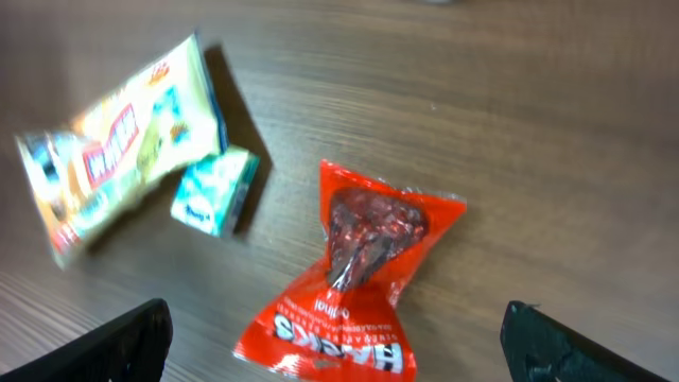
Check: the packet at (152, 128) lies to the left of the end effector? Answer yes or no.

Yes.

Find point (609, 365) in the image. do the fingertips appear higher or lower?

Higher.

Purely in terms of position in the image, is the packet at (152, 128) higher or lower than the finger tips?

Higher.

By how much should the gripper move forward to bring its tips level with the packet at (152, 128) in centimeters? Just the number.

20.9

